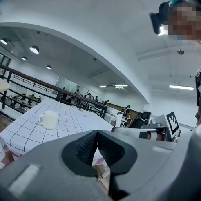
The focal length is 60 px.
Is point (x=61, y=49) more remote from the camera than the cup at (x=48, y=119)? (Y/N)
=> Y
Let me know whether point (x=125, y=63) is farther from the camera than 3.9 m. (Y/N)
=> N
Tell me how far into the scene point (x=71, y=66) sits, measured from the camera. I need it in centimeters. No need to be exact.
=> 497 cm
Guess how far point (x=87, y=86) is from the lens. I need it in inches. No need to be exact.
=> 225 in
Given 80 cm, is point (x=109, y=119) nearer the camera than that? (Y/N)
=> N
